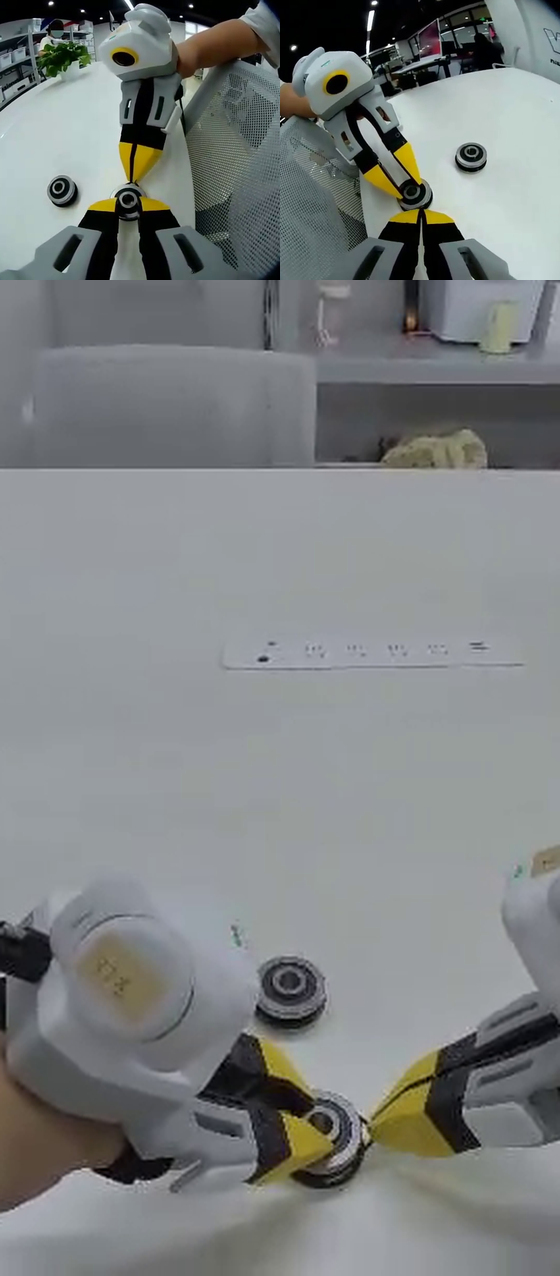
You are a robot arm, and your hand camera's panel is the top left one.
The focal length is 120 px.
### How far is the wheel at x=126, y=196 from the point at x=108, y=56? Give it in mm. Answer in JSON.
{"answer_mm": 147}

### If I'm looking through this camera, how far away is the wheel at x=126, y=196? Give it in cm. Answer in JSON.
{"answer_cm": 12.6}

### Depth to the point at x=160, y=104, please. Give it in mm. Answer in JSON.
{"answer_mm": 122}

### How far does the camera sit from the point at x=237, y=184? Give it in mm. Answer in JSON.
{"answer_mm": 115}

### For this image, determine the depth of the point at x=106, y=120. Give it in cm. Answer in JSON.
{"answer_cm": 26.8}

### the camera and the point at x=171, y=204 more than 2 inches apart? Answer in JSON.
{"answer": true}

